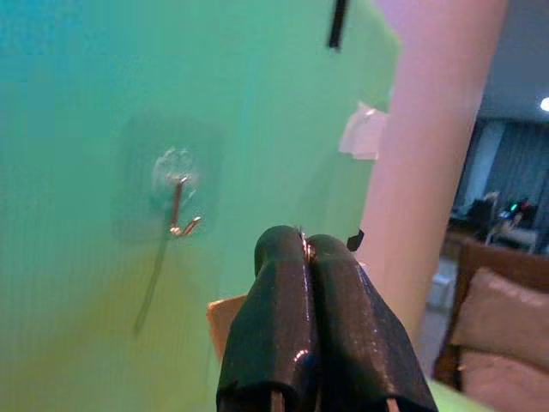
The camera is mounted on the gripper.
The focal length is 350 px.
Point column 28, row 195 has a depth from the camera of 9.5 cm.
The distance from the camera to the thin bent metal hook near column 177, row 200 is 13.5 cm.
From the look of it, point column 40, row 319 is 10.8 cm from the camera.
For point column 20, row 118 versus point column 193, row 75, the deeper object is point column 193, row 75.
Looking through the camera, point column 120, row 263 is about 12.3 cm away.
From the look of it, point column 17, row 167 is 9.1 cm from the camera.
Seen from the camera, point column 115, row 184 lies at a depth of 11.3 cm.
